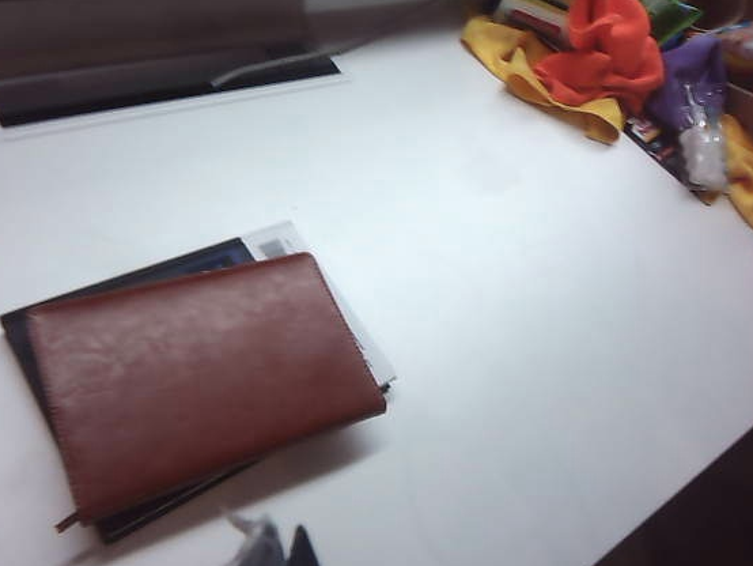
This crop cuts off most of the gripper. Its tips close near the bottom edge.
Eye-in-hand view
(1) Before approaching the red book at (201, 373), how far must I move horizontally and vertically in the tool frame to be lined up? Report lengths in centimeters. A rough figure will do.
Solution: To line the gripper up with the red book at (201, 373) in its own frame, it should move 9 centimeters to the left and 18 centimeters down.
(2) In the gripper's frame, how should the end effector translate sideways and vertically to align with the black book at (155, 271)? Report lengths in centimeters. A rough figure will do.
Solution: Go 14 centimeters to the left and 14 centimeters down.
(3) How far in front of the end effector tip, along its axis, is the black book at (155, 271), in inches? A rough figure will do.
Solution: Around 15 inches forward.
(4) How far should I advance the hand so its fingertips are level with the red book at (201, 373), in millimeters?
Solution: Approximately 290 millimeters.
